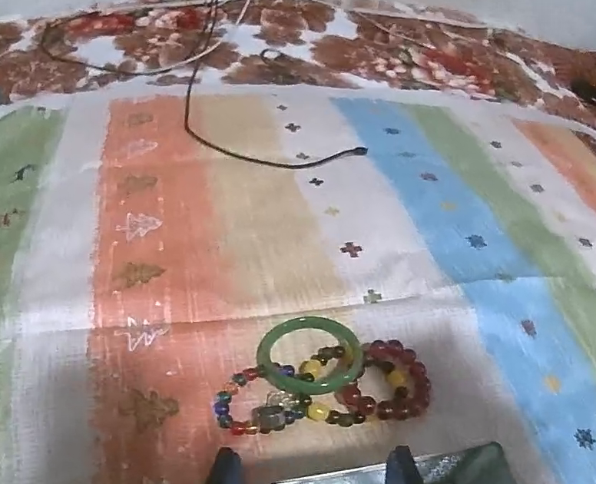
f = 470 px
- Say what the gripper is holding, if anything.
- Nothing that can be seen.
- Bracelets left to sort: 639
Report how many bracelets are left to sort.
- There are 639 bracelets left to sort.
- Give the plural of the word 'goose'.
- Geese
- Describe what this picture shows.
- A green bangle and several beaded bracelets lie on a striped cloth with small printed shapes, with a dark cord and a floral fabric farther back.
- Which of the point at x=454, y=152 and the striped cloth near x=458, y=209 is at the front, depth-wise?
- the striped cloth near x=458, y=209
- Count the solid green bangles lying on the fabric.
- There is one solid green bangle.
